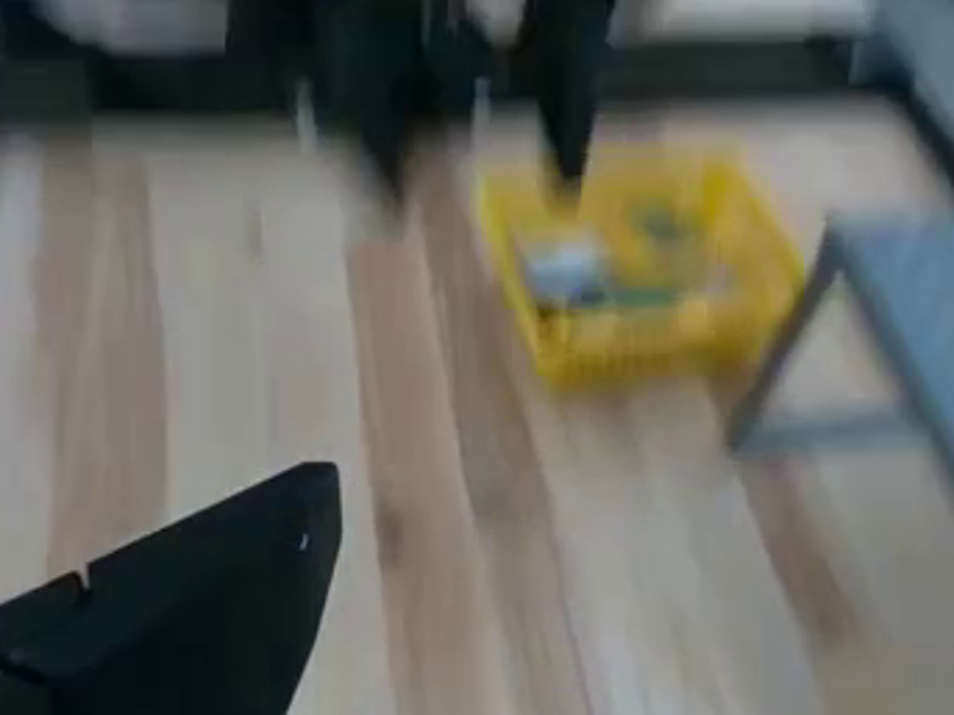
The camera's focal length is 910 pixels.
1. Along the gripper's forward direction, how far do the fingertips have left to the yellow basket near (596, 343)?
About 304 mm
2. Estimate the left/right move needed to align the gripper with the yellow basket.
Left: 6 mm
